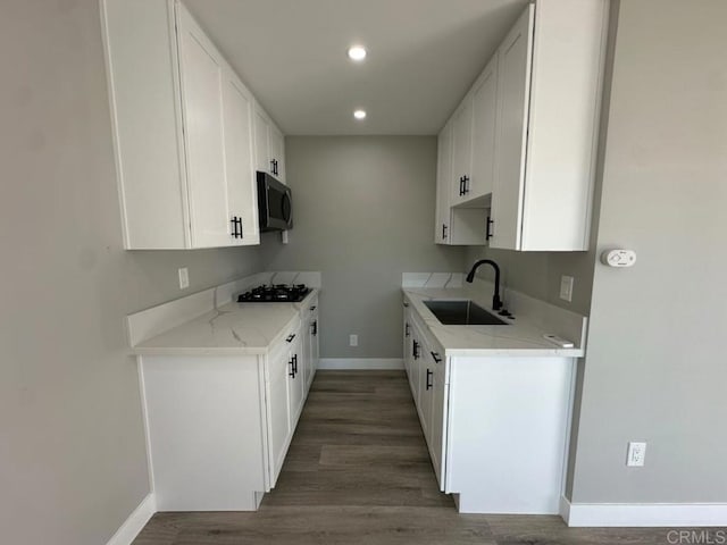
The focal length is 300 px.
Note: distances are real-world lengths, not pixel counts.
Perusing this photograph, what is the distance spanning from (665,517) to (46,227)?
10.0ft

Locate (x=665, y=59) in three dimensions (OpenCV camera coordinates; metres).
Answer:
(1.27, -0.90, 1.26)

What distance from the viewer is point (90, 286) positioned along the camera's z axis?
49.1 inches

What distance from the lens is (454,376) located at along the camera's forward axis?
149 cm

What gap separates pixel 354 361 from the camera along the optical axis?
3.34 meters

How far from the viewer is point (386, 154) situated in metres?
3.11

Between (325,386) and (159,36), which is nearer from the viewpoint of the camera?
(159,36)

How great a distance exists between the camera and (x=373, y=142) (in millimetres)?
3090

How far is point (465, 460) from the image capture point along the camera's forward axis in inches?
61.4

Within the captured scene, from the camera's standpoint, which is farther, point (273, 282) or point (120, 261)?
point (273, 282)

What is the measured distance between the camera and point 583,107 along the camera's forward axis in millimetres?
1343

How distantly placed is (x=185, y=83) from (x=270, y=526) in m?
2.20

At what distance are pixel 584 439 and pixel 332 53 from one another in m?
2.41

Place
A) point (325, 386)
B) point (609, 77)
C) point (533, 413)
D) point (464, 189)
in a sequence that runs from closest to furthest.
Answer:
point (609, 77) → point (533, 413) → point (464, 189) → point (325, 386)

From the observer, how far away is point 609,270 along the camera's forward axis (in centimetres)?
137

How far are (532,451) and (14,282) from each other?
227 centimetres

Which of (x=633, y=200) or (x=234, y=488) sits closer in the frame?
(x=633, y=200)

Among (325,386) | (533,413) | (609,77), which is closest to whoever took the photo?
(609,77)

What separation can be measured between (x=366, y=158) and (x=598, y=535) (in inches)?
125

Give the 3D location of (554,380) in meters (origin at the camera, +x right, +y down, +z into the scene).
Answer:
(0.96, 0.54, 1.50)

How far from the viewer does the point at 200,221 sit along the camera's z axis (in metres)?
1.51

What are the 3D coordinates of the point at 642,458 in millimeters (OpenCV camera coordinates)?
(1382, 921, 1484)

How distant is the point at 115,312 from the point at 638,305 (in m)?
2.42
